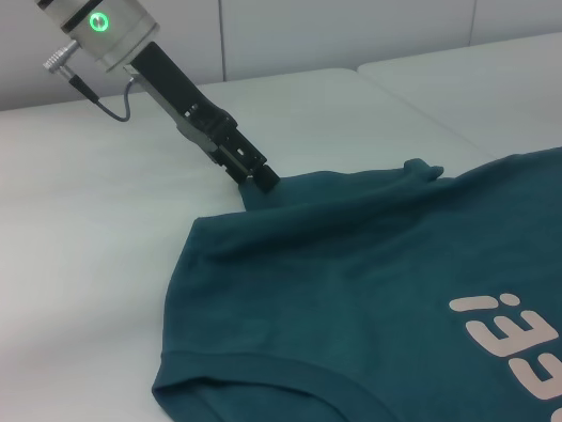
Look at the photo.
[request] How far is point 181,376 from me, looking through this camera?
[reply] Roughly 0.39m.
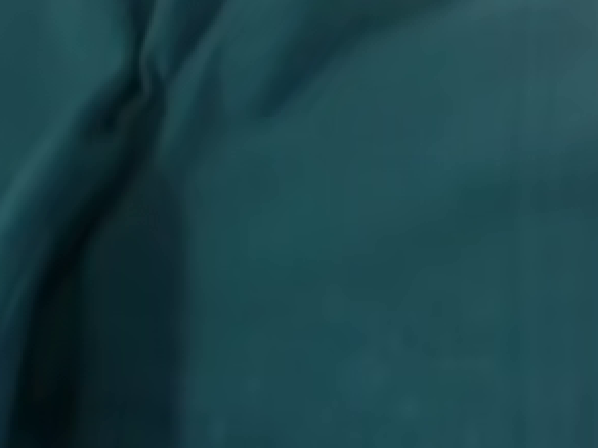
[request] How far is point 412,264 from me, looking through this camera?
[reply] Roughly 0.26m.
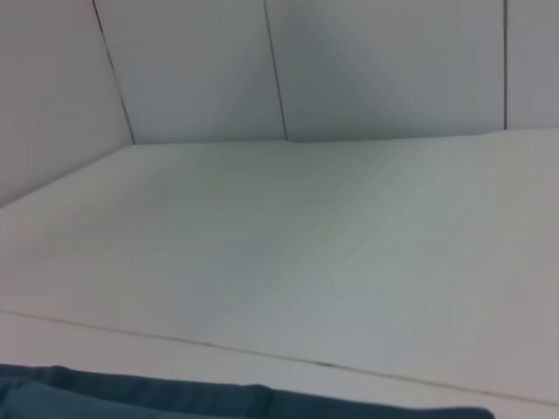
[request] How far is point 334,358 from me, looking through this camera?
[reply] Roughly 0.43m.
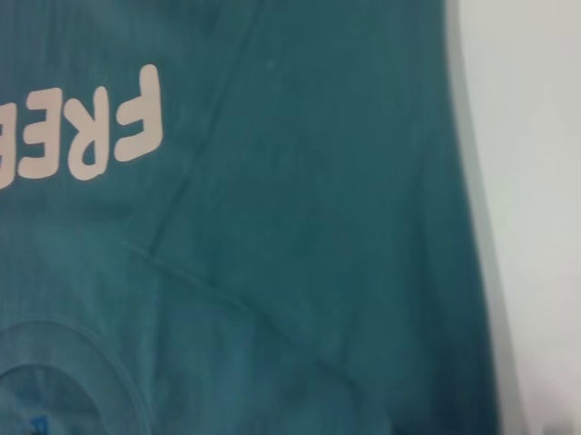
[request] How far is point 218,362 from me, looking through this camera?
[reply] Roughly 0.26m.
